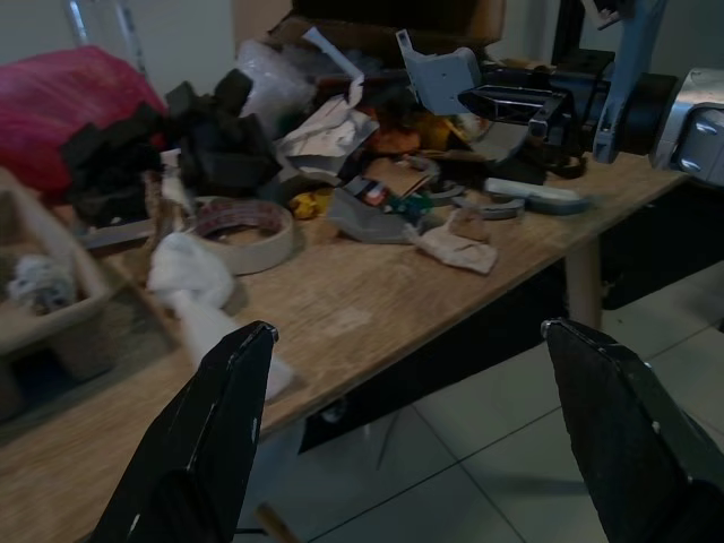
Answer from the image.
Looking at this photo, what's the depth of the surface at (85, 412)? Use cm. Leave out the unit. 23.7
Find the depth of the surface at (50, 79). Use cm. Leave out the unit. 42.5
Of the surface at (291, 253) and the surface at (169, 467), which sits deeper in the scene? surface at (291, 253)
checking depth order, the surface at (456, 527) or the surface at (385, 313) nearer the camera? surface at (385, 313)
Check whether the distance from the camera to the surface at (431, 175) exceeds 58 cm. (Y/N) N
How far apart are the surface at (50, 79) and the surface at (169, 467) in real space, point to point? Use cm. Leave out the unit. 49.5
